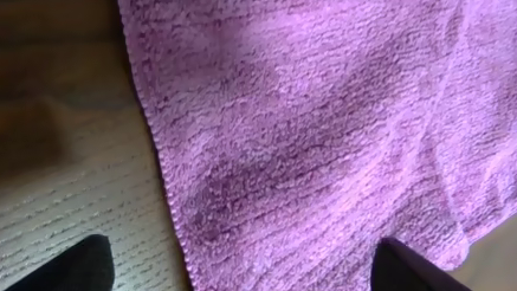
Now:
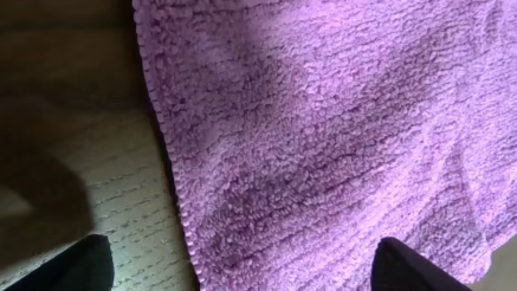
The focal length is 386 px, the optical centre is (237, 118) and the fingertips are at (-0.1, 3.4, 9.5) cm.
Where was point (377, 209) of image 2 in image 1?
[348, 196]
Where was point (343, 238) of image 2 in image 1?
[314, 219]
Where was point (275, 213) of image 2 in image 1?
[249, 195]
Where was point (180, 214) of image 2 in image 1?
[166, 195]
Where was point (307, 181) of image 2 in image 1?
[279, 168]
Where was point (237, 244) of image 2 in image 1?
[216, 220]
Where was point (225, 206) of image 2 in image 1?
[206, 189]
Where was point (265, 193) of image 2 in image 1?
[241, 178]
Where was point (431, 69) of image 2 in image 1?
[394, 69]
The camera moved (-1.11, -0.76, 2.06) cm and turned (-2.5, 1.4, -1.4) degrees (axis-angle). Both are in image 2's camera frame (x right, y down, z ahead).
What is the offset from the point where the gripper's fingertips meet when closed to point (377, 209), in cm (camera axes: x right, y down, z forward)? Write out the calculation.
Match in image 1: (348, 196)
Lens distortion: small
Without the rotation = (348, 196) rotated by (2.5, -1.4, 1.4) degrees = (335, 181)
Shift in x = 335 - 377 = -42 px
Pixels from centre = 335 - 237 = 98 px
Depth = (focal length · move right - pixels from centre · move ahead) / shift = (386 · (-1.11) - 98 · 2.06) / (-42) = (-428.46 - 201.88) / (-42) = -630.34 / (-42) = 15.0 cm
Right of the camera = (x - centre x) · depth / focal length = (377 - 237) · 15.0 / 386 = 5.4 cm
Down from the camera = (y - centre y) · depth / focal length = (209 - 118) · 15.0 / 386 = 3.5 cm
From the fingertips = (right, down, depth) - fingertips = (5.4, 3.5, 15.0) - (-0.1, 3.4, 9.5) = (5.5, 0.1, 5.5) cm
Between the fingers? no
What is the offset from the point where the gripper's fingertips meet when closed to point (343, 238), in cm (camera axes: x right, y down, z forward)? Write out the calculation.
Match in image 1: (314, 219)
Lens distortion: small
Without the rotation = (314, 219) rotated by (2.5, -1.4, 1.4) degrees = (301, 202)
Shift in x = 301 - 343 = -42 px
Pixels from centre = 301 - 237 = 64 px
Depth = (focal length · move right - pixels from centre · move ahead) / shift = (386 · (-1.11) - 64 · 2.06) / (-42) = (-428.46 - 131.84) / (-42) = -560.3 / (-42) = 13.3 cm
Right of the camera = (x - centre x) · depth / focal length = (343 - 237) · 13.3 / 386 = 3.7 cm
Down from the camera = (y - centre y) · depth / focal length = (238 - 118) · 13.3 / 386 = 4.1 cm
From the fingertips = (right, down, depth) - fingertips = (3.7, 4.1, 13.3) - (-0.1, 3.4, 9.5) = (3.8, 0.7, 3.8) cm
Between the fingers? no
